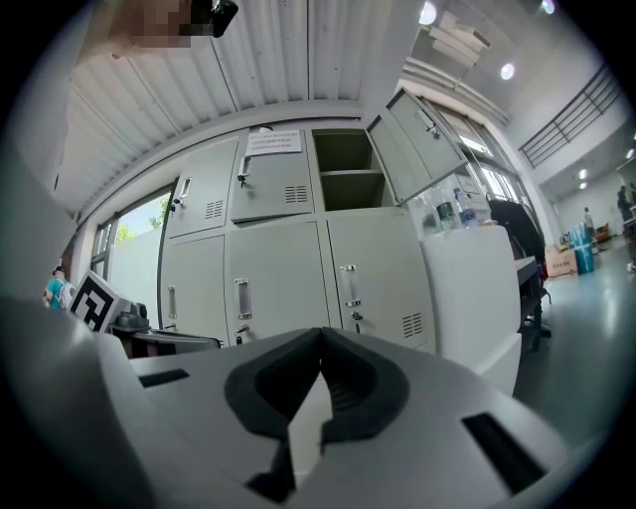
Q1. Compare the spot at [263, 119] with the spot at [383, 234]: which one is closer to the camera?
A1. spot at [383, 234]

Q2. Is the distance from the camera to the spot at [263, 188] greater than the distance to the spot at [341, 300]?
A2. Yes.

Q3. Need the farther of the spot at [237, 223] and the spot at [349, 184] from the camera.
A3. spot at [349, 184]

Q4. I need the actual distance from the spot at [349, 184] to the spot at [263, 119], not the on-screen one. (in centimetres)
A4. 129.9

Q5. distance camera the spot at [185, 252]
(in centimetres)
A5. 41.1

